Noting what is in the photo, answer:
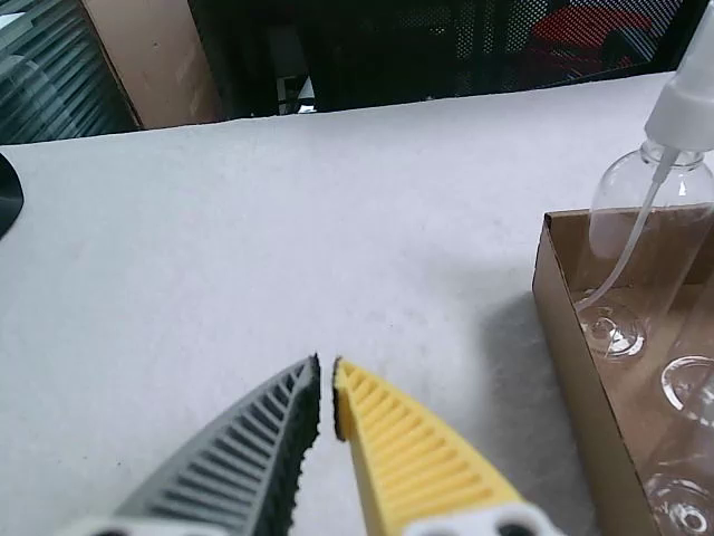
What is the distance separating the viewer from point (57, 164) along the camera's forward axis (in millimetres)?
443

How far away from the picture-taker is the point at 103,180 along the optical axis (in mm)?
414

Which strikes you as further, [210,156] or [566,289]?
[210,156]

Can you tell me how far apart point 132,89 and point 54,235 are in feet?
2.28

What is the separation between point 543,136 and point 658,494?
0.27m

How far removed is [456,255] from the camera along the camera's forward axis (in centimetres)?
30.4

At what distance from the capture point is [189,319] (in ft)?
0.96

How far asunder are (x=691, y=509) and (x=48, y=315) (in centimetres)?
34.1

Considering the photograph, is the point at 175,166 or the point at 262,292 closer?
the point at 262,292

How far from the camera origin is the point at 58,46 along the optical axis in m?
0.94

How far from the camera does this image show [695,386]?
8.93 inches

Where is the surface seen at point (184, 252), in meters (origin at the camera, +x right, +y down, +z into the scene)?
(-0.115, -0.012, 0.335)

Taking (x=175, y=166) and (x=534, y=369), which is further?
(x=175, y=166)

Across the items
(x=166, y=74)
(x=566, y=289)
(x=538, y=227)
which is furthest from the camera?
(x=166, y=74)

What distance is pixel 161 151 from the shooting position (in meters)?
0.44

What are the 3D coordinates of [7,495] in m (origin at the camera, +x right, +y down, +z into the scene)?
(-0.158, 0.102, 0.227)

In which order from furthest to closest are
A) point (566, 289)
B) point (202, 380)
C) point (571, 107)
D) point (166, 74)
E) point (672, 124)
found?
point (166, 74), point (571, 107), point (202, 380), point (566, 289), point (672, 124)

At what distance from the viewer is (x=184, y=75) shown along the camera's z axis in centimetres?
113.5

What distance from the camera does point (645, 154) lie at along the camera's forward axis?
18.2 centimetres

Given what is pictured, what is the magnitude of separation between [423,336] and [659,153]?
13.5 centimetres

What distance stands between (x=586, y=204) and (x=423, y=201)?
0.340 feet

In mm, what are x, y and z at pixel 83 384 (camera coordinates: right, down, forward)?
(-144, 60, 267)

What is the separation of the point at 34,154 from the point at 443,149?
0.37m
